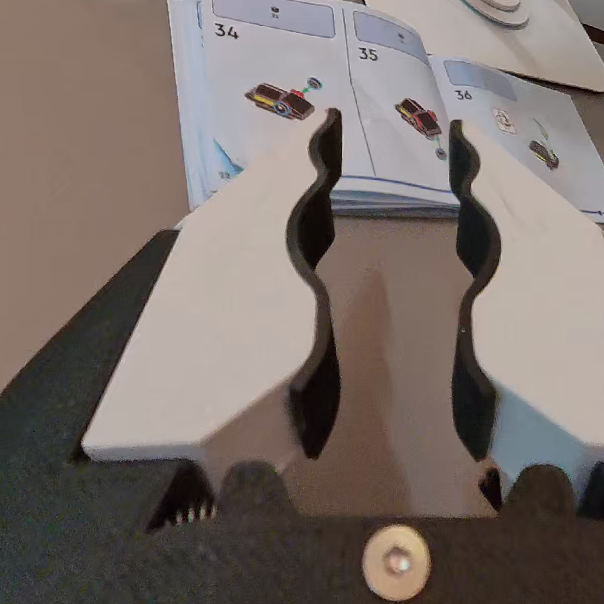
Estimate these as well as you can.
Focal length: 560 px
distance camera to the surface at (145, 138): 8.1 in
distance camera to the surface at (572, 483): 2.6 in
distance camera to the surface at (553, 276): 3.2 in
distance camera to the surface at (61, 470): 2.8 in
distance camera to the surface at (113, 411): 3.0 in
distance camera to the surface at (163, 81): 8.5 in
